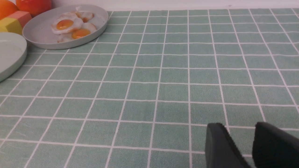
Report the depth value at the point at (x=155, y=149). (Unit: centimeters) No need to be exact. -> 26
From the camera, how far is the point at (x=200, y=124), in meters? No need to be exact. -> 0.28
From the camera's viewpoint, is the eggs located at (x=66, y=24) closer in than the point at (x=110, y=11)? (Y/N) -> Y
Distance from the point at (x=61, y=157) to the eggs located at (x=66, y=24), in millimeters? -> 325
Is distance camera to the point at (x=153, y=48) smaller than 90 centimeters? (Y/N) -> Y
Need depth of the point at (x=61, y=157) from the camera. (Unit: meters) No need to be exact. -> 0.26
